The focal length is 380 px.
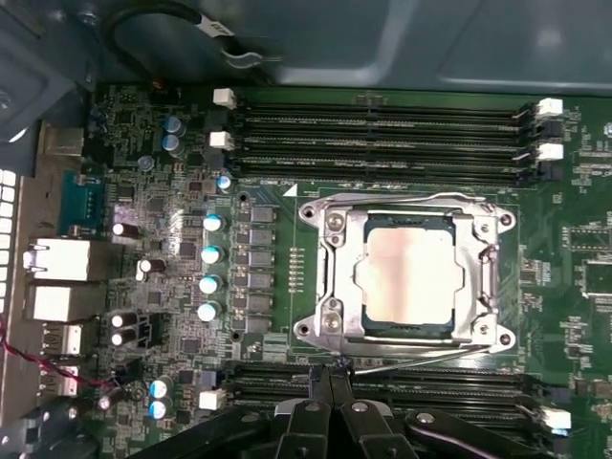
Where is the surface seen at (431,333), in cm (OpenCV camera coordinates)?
(5.9, 4.6, 17.6)

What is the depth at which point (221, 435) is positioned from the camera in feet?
0.309

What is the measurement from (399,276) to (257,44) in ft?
0.396

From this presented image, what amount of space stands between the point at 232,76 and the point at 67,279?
11.9cm

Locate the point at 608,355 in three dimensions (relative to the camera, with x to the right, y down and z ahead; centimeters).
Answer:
(14.4, 5.7, 17.7)

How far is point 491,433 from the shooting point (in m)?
0.096

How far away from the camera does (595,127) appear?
18.6 cm

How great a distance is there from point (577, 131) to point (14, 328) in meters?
0.271

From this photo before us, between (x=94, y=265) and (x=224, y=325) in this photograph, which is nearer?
(x=94, y=265)

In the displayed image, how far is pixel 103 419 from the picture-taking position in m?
0.181

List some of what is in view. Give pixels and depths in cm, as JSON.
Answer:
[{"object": "cpu", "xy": [408, 275], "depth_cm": 17.4}]

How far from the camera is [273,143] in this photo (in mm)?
186

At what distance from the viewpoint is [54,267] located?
0.513 ft

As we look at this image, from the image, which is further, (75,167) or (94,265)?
(75,167)

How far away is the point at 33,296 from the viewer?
157mm

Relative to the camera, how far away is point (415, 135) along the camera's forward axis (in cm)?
18.3

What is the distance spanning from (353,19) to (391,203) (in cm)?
8.1

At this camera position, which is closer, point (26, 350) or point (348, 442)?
point (348, 442)
